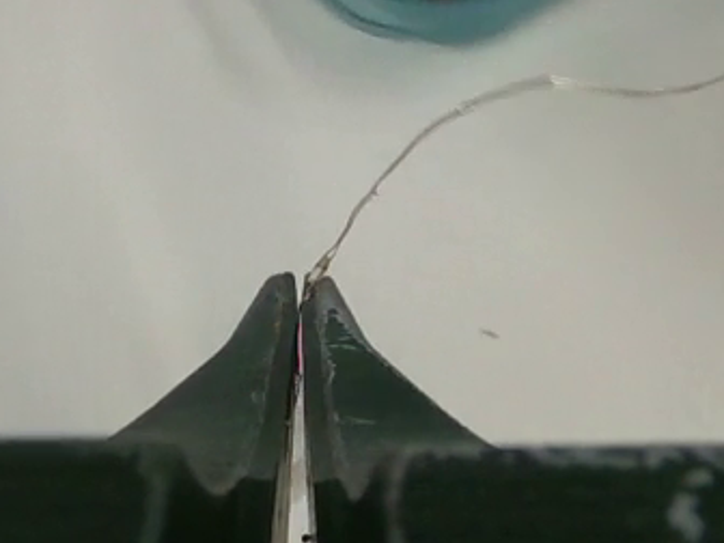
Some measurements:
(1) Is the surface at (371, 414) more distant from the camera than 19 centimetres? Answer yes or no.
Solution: no
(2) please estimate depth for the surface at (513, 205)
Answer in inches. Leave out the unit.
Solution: 17.4
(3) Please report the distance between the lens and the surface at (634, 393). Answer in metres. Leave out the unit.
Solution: 0.410
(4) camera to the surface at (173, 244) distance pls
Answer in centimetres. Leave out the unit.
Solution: 48.6
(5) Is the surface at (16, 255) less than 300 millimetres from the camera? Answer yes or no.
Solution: no
